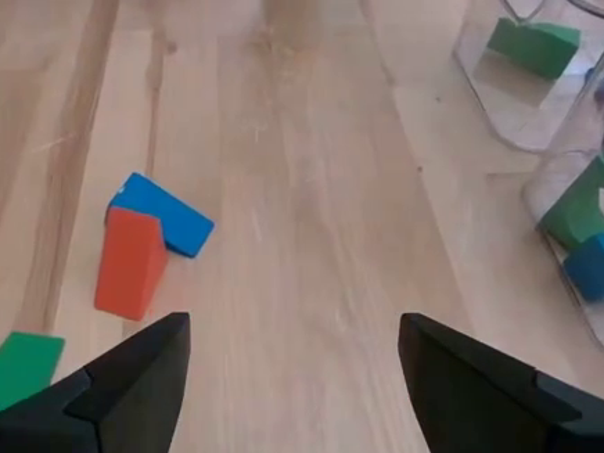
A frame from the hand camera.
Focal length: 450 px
What's the left/right, up/down, in/out move that gets the jaws onto the green block @ x=20, y=369? Reply in plain English.
The move is 12.7 cm to the left, 7.8 cm down and 9.3 cm forward.
gripper has to go right for the red wedge block @ x=133, y=251?
no
What distance separates the blue block @ x=143, y=198 from the camera? Reply in plain English.
Approximately 26.5 cm.
